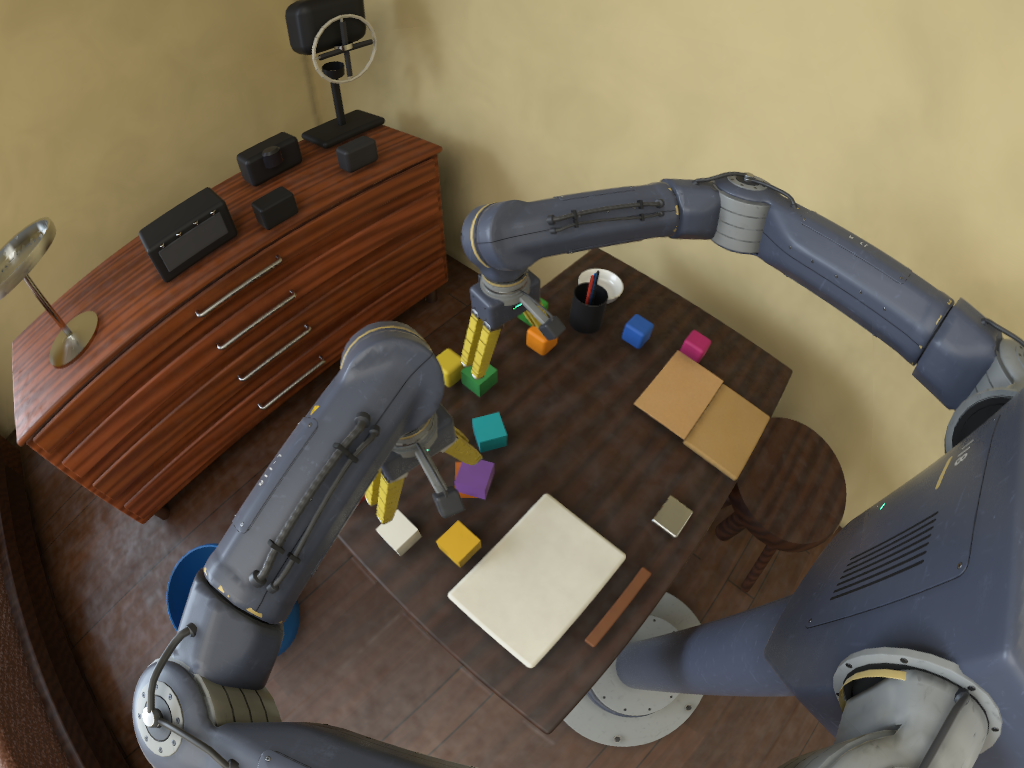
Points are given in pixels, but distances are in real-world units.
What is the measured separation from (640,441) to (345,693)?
3.904ft

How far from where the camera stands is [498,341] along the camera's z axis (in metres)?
1.04

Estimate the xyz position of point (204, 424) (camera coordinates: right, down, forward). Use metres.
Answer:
(-1.085, 0.143, 1.371)

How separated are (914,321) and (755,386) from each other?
637 mm

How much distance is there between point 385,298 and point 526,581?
1.35m

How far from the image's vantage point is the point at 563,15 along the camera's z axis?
3.412 feet

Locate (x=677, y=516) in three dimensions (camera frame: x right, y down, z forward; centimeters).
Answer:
(31.0, 24.9, 80.1)

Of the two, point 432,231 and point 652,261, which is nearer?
point 652,261

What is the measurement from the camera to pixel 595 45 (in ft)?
3.46

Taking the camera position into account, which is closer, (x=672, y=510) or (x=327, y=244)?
(x=672, y=510)

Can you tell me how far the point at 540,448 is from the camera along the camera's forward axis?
0.89 meters

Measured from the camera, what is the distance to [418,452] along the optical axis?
45.3cm

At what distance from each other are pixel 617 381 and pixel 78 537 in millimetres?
2286

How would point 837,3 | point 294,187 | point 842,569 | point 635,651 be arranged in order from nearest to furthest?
point 842,569 < point 837,3 < point 635,651 < point 294,187

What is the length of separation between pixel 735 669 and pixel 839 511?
0.75 meters

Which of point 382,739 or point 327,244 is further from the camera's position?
point 327,244

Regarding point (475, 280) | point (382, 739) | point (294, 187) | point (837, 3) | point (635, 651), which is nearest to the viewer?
point (837, 3)

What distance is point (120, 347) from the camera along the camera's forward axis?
0.95 m

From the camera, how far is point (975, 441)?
244 mm

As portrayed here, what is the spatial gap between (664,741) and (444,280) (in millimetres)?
2011

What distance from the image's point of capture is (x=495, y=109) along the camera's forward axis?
1.47 meters

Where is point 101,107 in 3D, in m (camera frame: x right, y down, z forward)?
(-1.935, -1.303, 1.261)

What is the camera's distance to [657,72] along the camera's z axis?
100.1 cm
